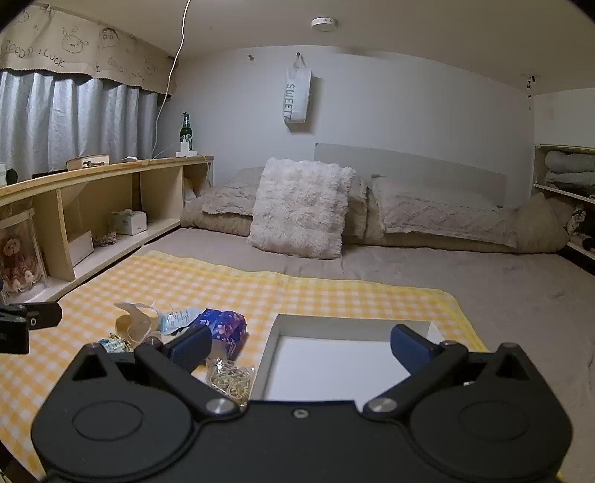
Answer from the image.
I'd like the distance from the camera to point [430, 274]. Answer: Approx. 33.6 in.
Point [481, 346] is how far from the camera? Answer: Approx. 19.5 in.
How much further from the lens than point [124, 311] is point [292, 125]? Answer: Approx. 31.8 in.
